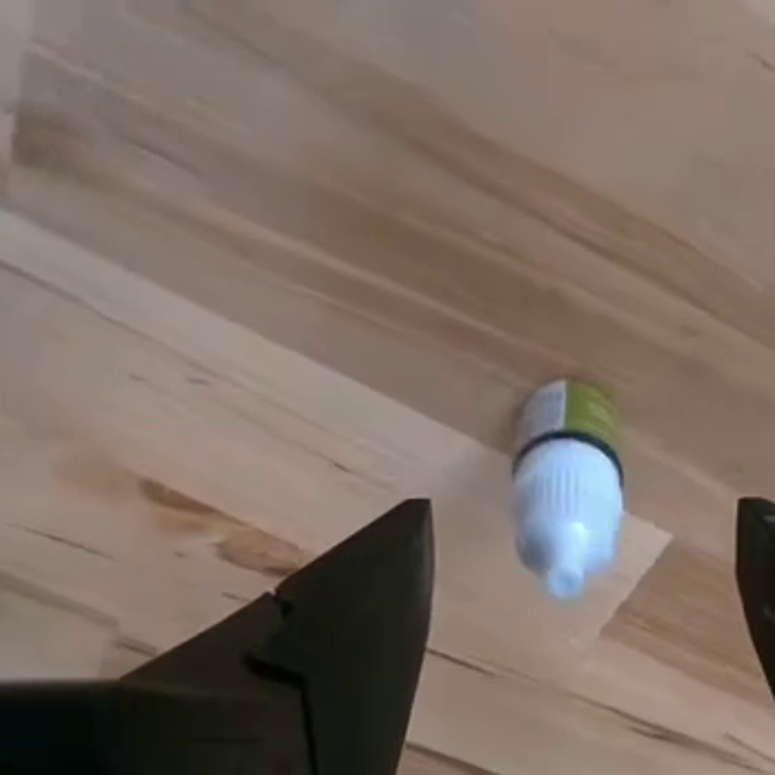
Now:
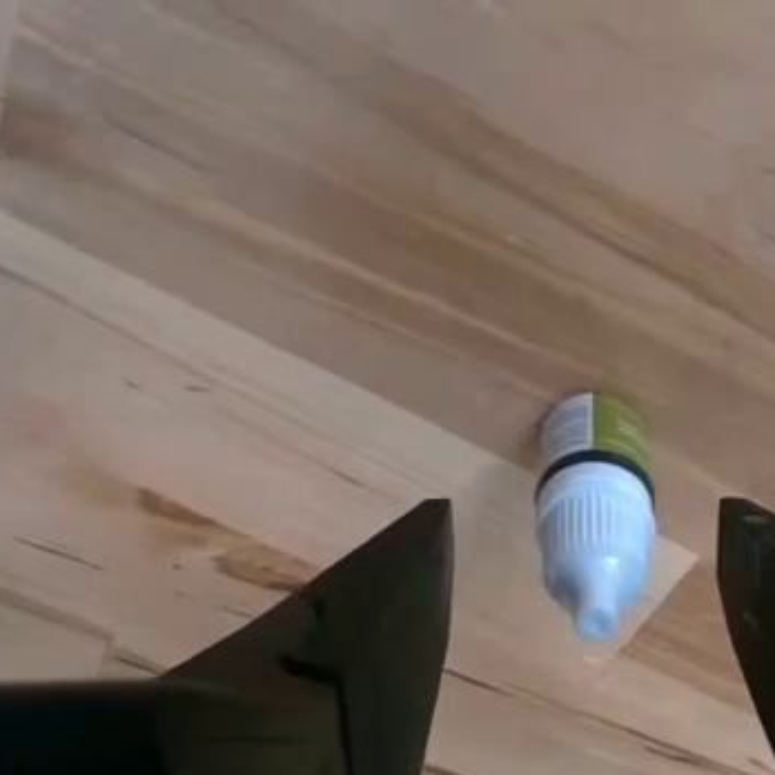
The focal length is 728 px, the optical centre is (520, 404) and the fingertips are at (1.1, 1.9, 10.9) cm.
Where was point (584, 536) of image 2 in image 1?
[554, 510]
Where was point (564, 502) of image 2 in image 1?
[536, 478]
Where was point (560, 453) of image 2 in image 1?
[533, 433]
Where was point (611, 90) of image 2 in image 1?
[576, 94]
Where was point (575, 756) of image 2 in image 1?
[559, 736]
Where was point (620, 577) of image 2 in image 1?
[588, 551]
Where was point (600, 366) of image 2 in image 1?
[572, 354]
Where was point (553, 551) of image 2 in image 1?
[525, 526]
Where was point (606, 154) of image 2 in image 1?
[574, 154]
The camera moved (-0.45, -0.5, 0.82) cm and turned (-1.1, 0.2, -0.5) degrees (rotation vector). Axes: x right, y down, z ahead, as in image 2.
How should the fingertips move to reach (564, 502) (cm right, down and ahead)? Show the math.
In image 1: (536, 478)
Lens distortion: small
Without the rotation = (536, 478) rotated by (1.1, -0.2, 0.5) degrees = (533, 464)
Disparity in y = 464 - 502 = -38 px
Pixels from centre = 464 - 404 = 60 px
Depth = (focal length · move down - pixels from centre · move ahead) / disparity = (728 · (-0.5) - 60 · 0.82) / (-38) = (-364 - 49.2) / (-38) = -413.2 / (-38) = 10.9 cm
Right of the camera = (x - centre x) · depth / focal length = (564 - 520) · 10.9 / 728 = 0.7 cm
Down from the camera = (y - centre y) · depth / focal length = (502 - 404) · 10.9 / 728 = 1.5 cm
From the fingertips = (right, down, depth) - fingertips = (0.7, 1.5, 10.9) - (1.1, 1.9, 10.9) = (-0.4, -0.4, 0.0) cm
If I closed now, would that point be between the fingertips? yes
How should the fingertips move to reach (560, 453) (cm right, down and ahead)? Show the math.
In image 1: (533, 433)
Lens distortion: small
Without the rotation = (533, 433) rotated by (1.1, -0.2, 0.5) degrees = (530, 419)
Disparity in y = 419 - 453 = -34 px
Pixels from centre = 419 - 404 = 15 px
Depth = (focal length · move down - pixels from centre · move ahead) / disparity = (728 · (-0.5) - 15 · 0.82) / (-34) = (-364 - 12.3) / (-34) = -376.3 / (-34) = 11.1 cm
Right of the camera = (x - centre x) · depth / focal length = (560 - 520) · 11.1 / 728 = 0.6 cm
Down from the camera = (y - centre y) · depth / focal length = (453 - 404) · 11.1 / 728 = 0.7 cm
From the fingertips = (right, down, depth) - fingertips = (0.6, 0.7, 11.1) - (1.1, 1.9, 10.9) = (-0.5, -1.2, 0.2) cm
If I closed now, would that point be between the fingertips? maybe
